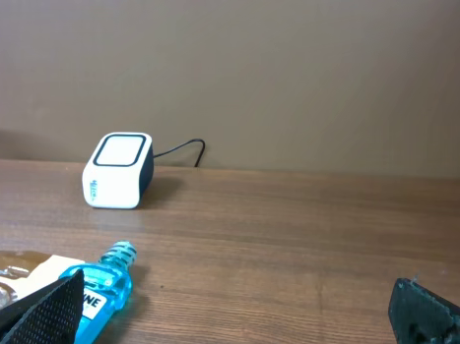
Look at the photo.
The bottle: left or right of the hand? Left
how far in front of the tool tip is the bottle, along the approach 166mm
